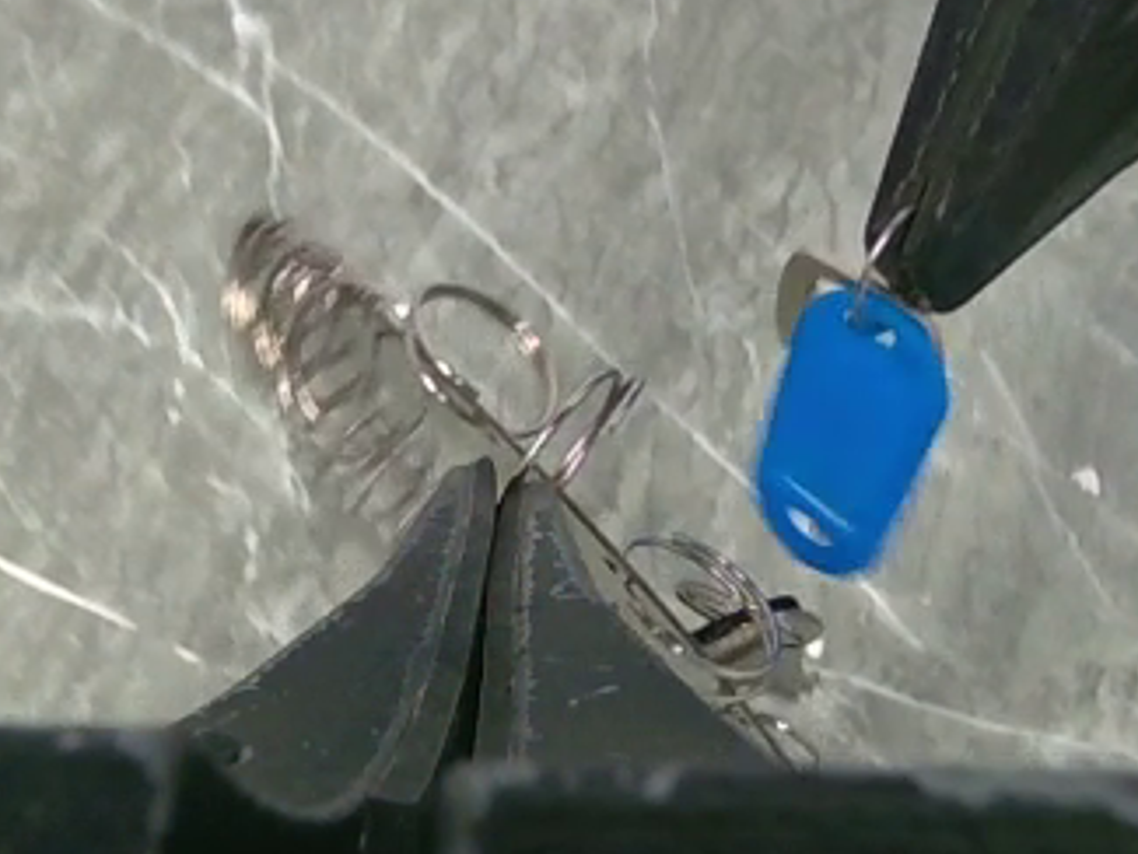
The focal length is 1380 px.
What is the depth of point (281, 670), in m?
0.091
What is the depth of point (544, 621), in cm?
10.1
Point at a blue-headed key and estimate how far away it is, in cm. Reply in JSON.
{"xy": [856, 428], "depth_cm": 16.8}
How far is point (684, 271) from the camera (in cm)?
49.1
